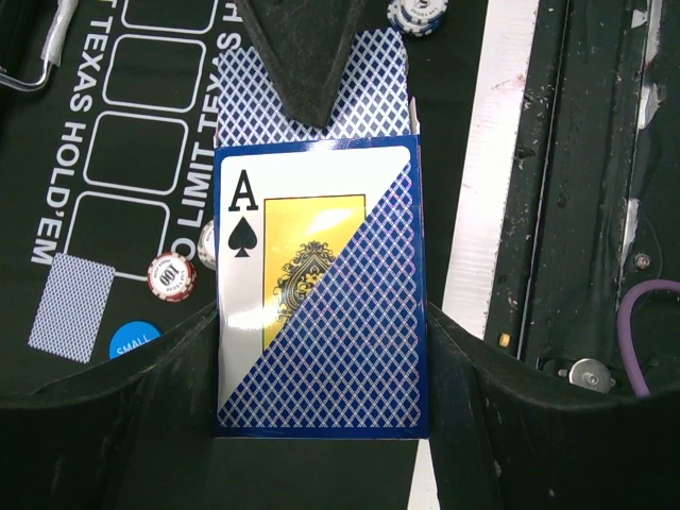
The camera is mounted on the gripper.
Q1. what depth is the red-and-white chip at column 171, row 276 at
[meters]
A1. 0.354

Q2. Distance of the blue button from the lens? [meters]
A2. 0.357

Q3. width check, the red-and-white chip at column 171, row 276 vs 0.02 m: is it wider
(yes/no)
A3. yes

